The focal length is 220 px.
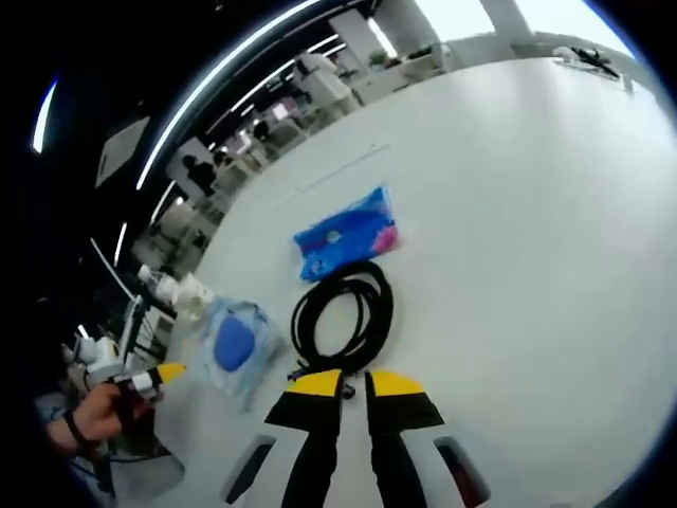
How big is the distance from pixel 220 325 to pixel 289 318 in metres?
0.158

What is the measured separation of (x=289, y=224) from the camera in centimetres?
39.8

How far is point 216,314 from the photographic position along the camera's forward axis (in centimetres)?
32.7

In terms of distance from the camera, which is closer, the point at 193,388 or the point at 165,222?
the point at 193,388

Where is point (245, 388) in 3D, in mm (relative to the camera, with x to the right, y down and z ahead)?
(-112, 136, 197)

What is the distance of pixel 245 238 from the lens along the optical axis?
1.659ft

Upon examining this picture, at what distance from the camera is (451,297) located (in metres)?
0.158

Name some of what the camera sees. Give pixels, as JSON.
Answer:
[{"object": "black cable coil", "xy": [344, 315]}]

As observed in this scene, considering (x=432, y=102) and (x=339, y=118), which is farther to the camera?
(x=339, y=118)

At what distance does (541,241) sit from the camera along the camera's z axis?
0.436 feet

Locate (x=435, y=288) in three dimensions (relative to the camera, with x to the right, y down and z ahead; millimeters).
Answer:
(70, 20, 171)

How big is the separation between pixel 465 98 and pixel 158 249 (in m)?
4.909

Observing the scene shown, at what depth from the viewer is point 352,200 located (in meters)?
0.324

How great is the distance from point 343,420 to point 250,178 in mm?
2745

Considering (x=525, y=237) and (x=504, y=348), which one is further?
(x=525, y=237)

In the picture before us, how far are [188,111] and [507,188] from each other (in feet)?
15.245

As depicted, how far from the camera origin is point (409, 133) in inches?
14.78

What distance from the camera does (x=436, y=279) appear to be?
0.574ft
